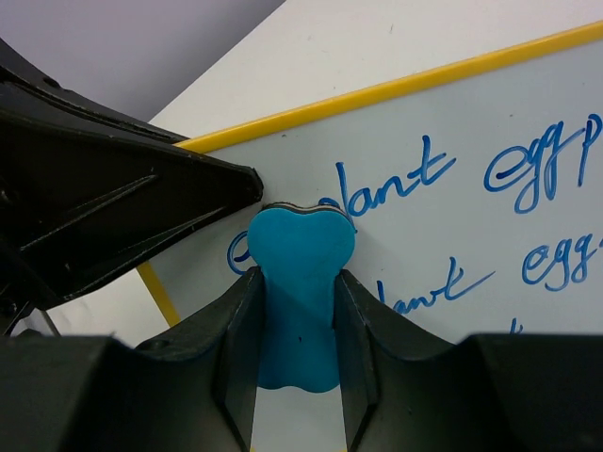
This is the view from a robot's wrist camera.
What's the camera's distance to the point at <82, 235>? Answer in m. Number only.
0.127
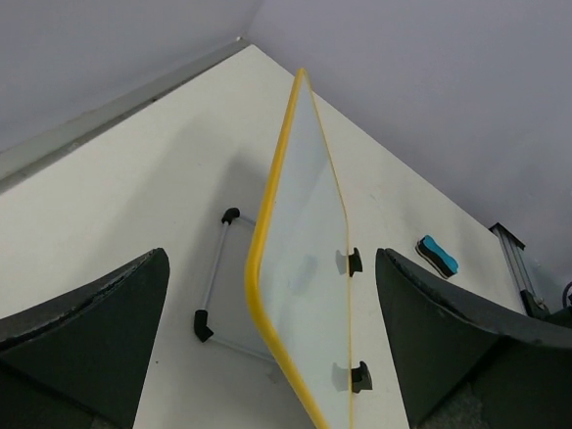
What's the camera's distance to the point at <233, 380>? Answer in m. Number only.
0.303
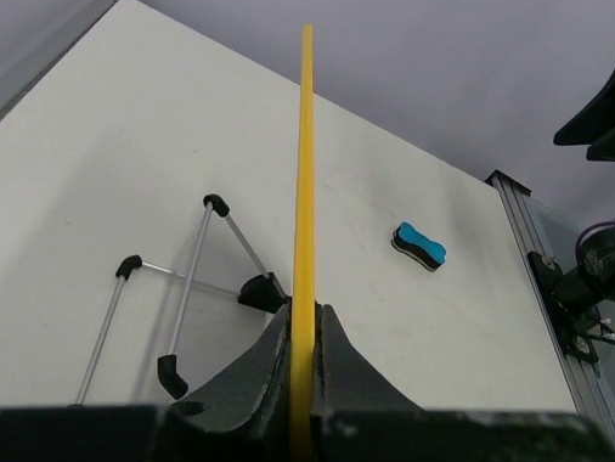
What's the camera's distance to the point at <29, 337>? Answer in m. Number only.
0.333
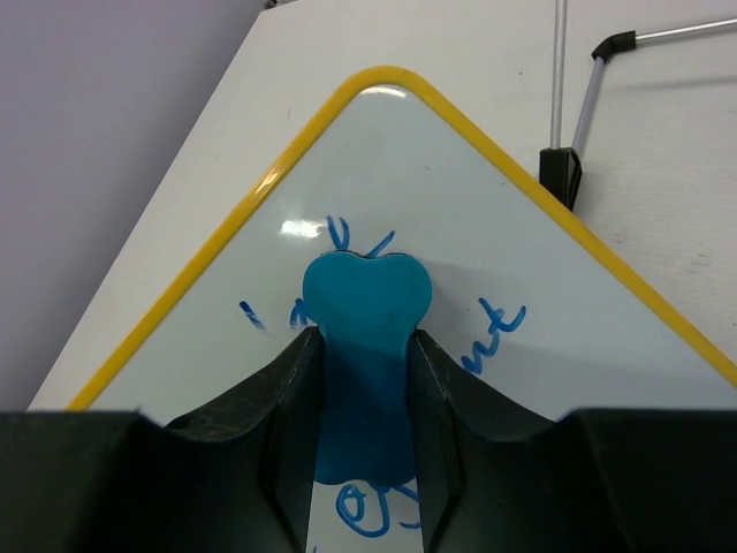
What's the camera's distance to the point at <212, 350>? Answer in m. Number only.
0.169
